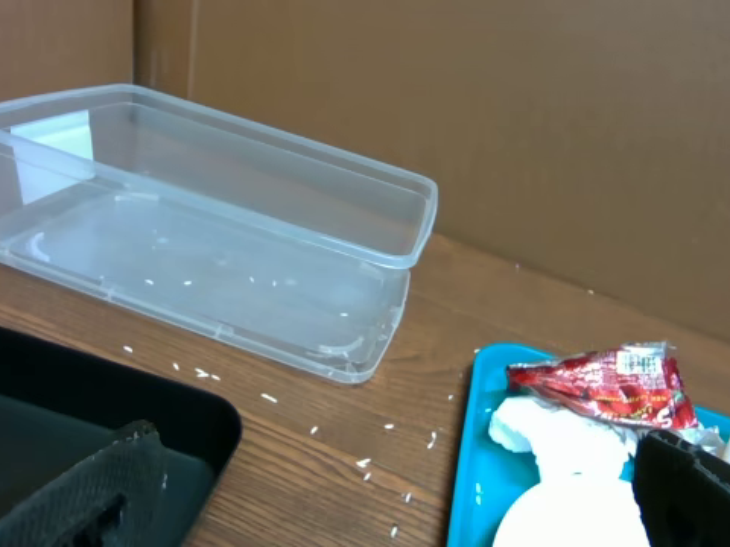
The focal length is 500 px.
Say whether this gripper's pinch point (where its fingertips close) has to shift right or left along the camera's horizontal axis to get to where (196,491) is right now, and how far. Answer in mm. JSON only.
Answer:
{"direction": "left", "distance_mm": 92}

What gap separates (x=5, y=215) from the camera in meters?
0.384

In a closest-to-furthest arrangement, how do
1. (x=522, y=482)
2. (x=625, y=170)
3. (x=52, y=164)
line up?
(x=522, y=482) → (x=52, y=164) → (x=625, y=170)

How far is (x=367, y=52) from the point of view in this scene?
0.558 metres

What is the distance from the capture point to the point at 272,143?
470mm

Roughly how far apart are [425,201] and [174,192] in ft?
0.705

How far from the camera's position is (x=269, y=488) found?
273mm

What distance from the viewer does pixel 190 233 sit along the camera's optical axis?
349 mm

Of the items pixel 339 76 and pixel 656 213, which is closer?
pixel 656 213

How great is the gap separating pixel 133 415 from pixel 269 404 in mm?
81

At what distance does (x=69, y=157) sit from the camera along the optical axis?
0.330m

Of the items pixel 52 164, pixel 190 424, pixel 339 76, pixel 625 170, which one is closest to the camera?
pixel 190 424

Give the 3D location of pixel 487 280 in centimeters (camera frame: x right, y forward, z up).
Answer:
(13.8, 54.7, -0.8)

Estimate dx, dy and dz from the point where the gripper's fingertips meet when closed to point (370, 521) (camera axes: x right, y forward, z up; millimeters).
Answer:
(-3, 173, -101)

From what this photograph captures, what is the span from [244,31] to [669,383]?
0.578m

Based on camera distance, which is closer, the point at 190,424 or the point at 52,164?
the point at 190,424

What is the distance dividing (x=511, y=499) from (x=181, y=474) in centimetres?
19.1

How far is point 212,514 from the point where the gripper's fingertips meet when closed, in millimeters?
199

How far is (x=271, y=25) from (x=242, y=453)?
0.493m

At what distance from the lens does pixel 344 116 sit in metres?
0.600

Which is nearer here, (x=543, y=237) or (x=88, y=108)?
(x=88, y=108)

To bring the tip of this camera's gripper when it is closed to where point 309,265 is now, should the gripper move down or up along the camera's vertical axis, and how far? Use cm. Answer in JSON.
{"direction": "up", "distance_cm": 3.9}

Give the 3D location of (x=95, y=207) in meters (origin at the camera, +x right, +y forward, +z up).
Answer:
(-0.192, 0.367, 0.047)

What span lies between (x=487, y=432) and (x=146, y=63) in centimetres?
64.3

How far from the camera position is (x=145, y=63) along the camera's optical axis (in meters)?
0.683

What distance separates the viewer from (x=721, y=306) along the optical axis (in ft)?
1.793

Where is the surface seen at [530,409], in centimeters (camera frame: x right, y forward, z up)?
(11.9, 34.8, -9.8)
